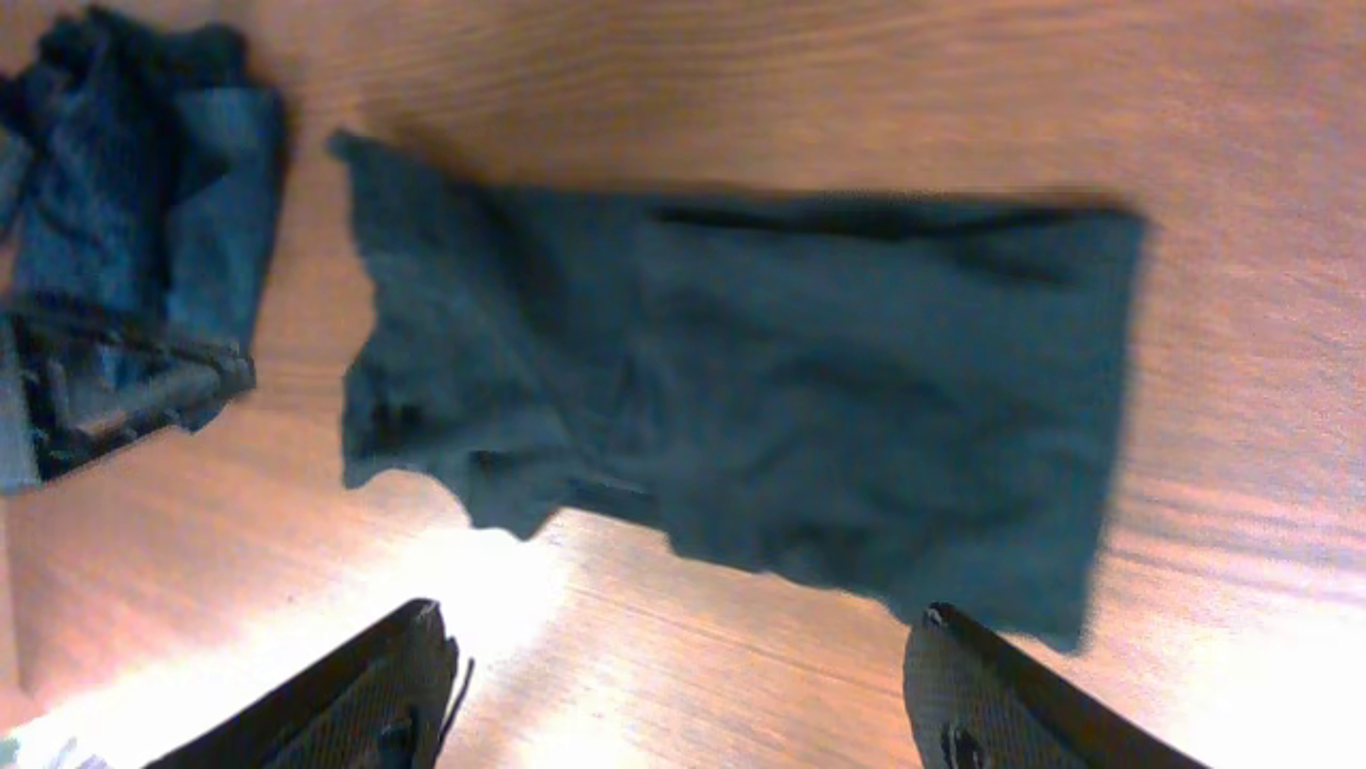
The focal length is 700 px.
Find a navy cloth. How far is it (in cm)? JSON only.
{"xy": [795, 377], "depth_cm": 25.5}
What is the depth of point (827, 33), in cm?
26.1
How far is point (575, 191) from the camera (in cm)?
32.5
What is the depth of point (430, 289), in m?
0.347
